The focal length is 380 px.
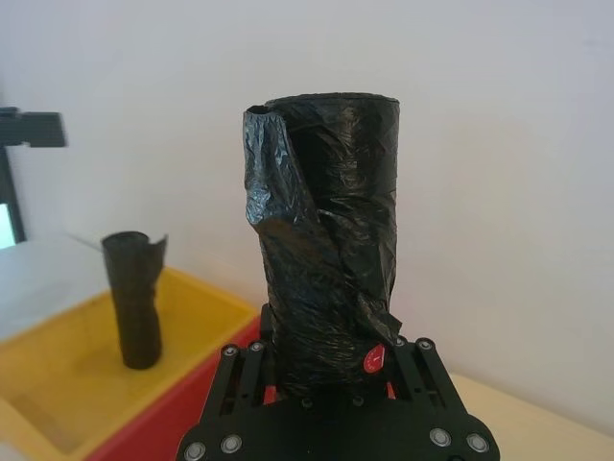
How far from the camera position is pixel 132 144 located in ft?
1.843

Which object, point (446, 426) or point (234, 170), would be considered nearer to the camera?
point (446, 426)

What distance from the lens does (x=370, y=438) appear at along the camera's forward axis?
9.8 cm

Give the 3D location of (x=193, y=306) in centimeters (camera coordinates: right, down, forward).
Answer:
(-15.1, 10.3, 51.2)

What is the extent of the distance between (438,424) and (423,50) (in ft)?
0.996

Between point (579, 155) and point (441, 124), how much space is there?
0.106 metres

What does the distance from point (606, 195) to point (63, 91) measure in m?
0.732

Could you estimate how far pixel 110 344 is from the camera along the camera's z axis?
48.0 centimetres

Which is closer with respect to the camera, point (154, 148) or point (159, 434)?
point (159, 434)

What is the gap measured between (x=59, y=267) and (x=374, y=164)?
693 millimetres

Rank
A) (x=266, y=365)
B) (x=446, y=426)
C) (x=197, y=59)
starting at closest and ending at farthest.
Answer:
1. (x=446, y=426)
2. (x=266, y=365)
3. (x=197, y=59)

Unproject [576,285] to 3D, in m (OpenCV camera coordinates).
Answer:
(0.231, 0.047, 0.319)

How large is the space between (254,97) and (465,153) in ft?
0.744

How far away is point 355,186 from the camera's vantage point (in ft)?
0.336

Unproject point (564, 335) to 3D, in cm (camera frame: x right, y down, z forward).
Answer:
(23.5, 9.5, 33.8)

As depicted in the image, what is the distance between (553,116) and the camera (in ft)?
0.936

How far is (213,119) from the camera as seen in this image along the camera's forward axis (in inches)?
17.99

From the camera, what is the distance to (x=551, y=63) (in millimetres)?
276

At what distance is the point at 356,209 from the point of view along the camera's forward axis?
104 mm

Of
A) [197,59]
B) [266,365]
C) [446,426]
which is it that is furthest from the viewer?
[197,59]

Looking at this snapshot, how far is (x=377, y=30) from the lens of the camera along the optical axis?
1.088 ft

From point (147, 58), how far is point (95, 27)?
0.374ft
